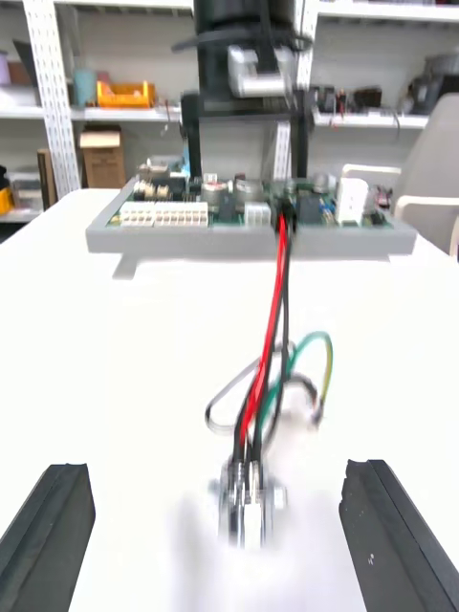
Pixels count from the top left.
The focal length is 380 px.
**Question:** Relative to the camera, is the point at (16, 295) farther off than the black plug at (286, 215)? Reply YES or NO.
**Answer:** YES

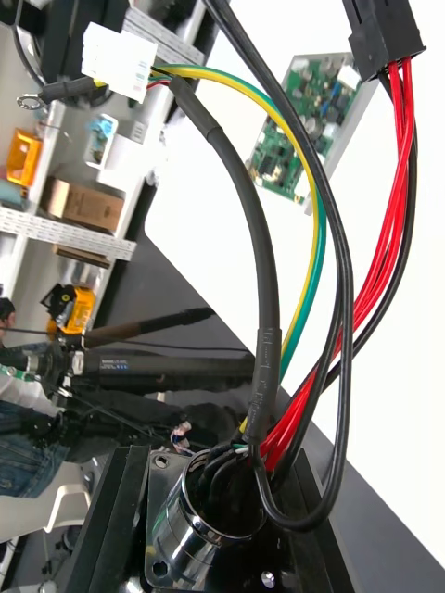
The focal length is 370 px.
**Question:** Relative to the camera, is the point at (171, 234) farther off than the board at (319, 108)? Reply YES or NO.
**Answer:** YES

